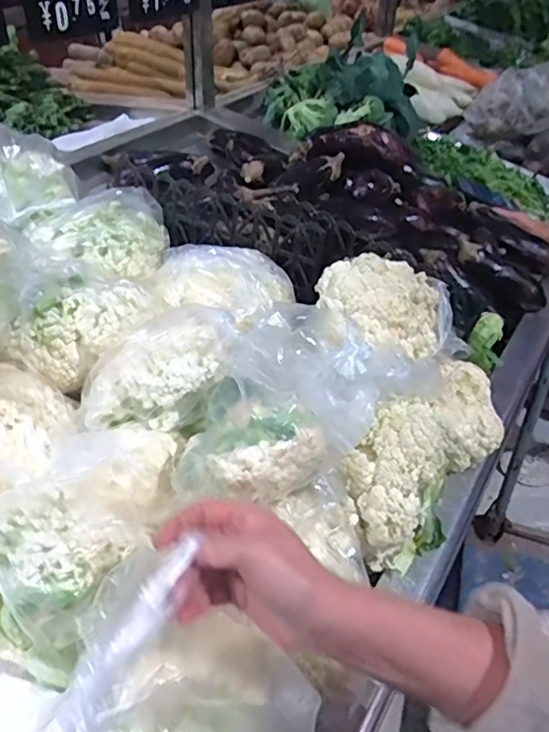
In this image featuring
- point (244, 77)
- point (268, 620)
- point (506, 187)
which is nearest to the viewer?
point (268, 620)

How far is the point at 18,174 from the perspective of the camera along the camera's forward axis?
2.951 ft

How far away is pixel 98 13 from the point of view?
3.486 ft

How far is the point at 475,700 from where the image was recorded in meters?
0.372

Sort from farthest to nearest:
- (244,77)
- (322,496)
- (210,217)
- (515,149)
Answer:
(244,77) → (515,149) → (210,217) → (322,496)

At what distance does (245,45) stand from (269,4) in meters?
0.346

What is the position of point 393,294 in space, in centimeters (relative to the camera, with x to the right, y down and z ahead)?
(14.7, -8.9, 71.7)

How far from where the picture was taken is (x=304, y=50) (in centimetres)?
199.8

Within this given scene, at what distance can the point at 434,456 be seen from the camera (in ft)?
2.012

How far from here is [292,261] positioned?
91.3cm

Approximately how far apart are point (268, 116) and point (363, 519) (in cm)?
121.4

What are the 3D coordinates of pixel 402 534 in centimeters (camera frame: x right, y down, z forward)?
(12.9, 16.9, 59.8)

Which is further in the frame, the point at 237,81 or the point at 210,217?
the point at 237,81

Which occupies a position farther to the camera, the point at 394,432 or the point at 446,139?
the point at 446,139

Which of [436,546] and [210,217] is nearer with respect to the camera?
[436,546]

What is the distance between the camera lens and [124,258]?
0.812 metres

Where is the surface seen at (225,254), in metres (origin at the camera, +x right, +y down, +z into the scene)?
(-0.070, -0.160, 0.817)

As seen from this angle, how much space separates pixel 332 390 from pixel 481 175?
0.941 m

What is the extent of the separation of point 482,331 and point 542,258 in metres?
0.310

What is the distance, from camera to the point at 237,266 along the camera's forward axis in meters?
0.789

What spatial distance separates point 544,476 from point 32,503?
1.650m

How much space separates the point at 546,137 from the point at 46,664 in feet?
5.846

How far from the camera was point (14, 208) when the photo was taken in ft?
2.866
